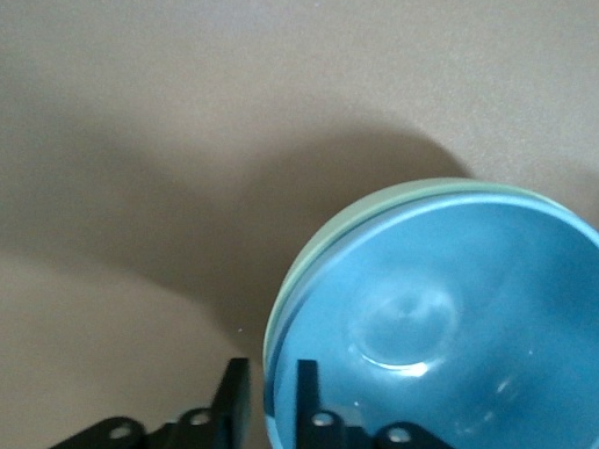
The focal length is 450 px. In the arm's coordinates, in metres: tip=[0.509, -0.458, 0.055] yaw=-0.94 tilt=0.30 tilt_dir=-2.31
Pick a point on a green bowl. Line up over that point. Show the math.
Green bowl: at (324, 238)
Spot straight below the gripper: (272, 402)
Gap right in the picture: about 0.019 m
Gap up in the picture: about 0.065 m
Picture right, in the arm's axes = (cos(yaw), sin(yaw)) = (cos(-0.94), sin(-0.94)) = (0.590, -0.808)
Picture up, in the arm's axes = (-sin(yaw), cos(yaw)) = (0.808, 0.590)
Move = gap right * picture right + gap up * picture up = 0.019 * (0.590, -0.808) + 0.065 * (0.808, 0.590) = (0.064, 0.023) m
New position = tip + move = (0.509, -0.458) + (0.064, 0.023) = (0.573, -0.435) m
Length of the move = sqrt(0.064^2 + 0.023^2) = 0.068 m
Lined up before moving (within 0.02 m)? 0.068 >= 0.02, so no
